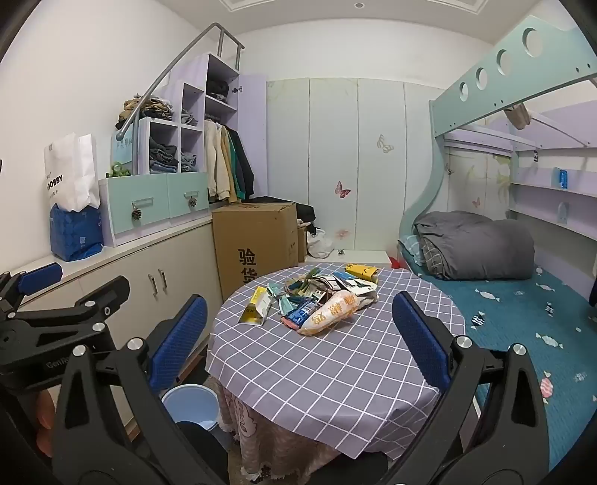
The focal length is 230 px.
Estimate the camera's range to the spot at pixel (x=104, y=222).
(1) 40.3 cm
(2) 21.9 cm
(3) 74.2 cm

3

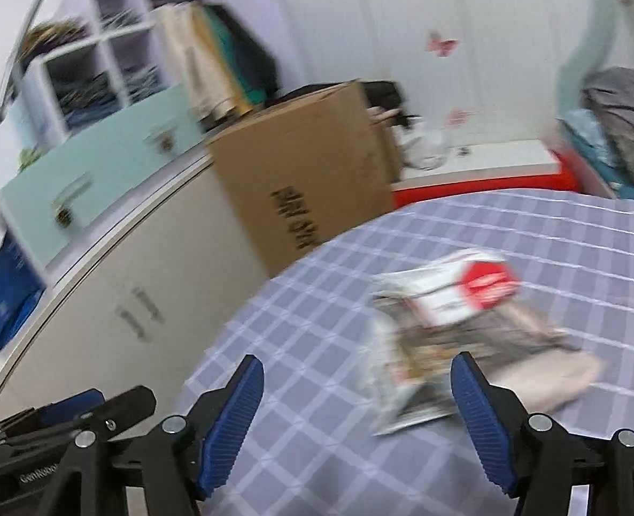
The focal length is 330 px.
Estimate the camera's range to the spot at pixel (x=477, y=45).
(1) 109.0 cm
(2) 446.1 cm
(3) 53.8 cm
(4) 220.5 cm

1

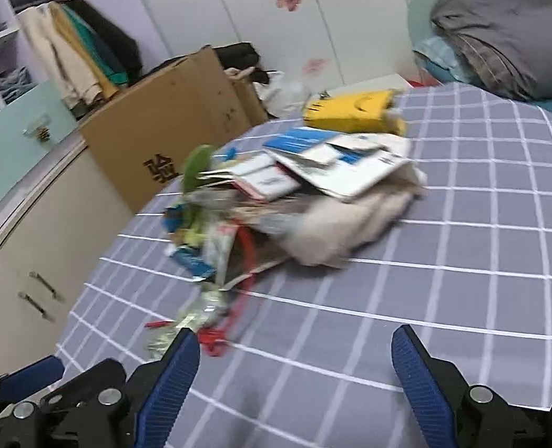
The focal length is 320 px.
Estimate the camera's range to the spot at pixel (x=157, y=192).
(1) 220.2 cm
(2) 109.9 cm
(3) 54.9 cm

2

